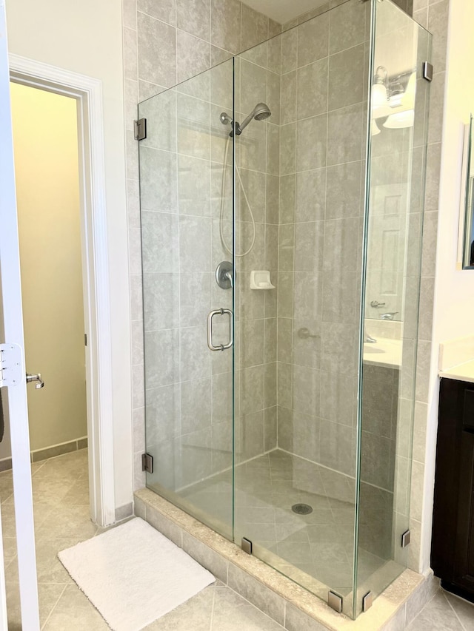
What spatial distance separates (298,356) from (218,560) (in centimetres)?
95

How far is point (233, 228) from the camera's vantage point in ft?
6.50

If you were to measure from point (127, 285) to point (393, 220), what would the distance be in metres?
1.35

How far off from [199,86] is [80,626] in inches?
91.7

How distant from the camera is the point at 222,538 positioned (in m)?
2.02

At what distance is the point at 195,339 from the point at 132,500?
99 cm

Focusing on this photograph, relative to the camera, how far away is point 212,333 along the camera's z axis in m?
2.14

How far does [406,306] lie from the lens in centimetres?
170

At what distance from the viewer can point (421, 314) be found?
1.73 m

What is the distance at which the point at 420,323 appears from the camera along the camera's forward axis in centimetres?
174

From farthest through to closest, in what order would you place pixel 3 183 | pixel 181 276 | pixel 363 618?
pixel 181 276, pixel 363 618, pixel 3 183

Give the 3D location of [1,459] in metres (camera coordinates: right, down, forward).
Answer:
(-1.54, 0.94, 2.90)

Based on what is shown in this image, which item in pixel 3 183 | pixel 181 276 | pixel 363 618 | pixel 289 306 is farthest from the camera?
pixel 181 276

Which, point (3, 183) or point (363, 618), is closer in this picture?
point (3, 183)

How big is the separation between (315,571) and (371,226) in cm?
130

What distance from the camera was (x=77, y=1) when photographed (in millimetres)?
2006

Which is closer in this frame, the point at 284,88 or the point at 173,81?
the point at 284,88

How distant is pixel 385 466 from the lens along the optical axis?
1.73 meters

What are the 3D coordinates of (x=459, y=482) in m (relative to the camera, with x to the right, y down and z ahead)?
(0.87, 0.66, 1.74)

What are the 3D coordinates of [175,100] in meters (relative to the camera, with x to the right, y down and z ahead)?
(-0.30, -1.06, 2.19)

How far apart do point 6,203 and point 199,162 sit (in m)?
1.11

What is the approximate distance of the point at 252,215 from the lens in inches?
77.8

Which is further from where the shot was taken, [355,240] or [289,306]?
[289,306]
